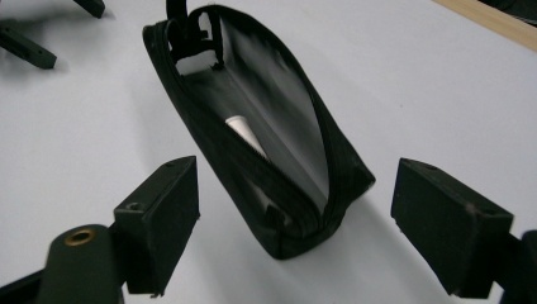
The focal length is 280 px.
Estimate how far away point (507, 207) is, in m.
0.193
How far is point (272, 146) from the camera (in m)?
0.222
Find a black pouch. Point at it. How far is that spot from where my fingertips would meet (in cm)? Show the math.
Where the fingertips would meet: at (289, 167), depth ~ 11.2 cm
Black pouch: at (209, 52), depth ~ 26.9 cm
Ahead = object depth - fingertip depth = 26.9 - 11.2 = 15.7 cm
Right of the fingertips ~ -6.6 cm
Down from the fingertips ~ -10.4 cm
Straight-line distance = sqrt(ahead**2 + right**2 + down**2) = sqrt(15.7**2 + (-6.6)**2 + (-10.4)**2) = 20.0 cm
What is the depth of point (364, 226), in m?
0.186
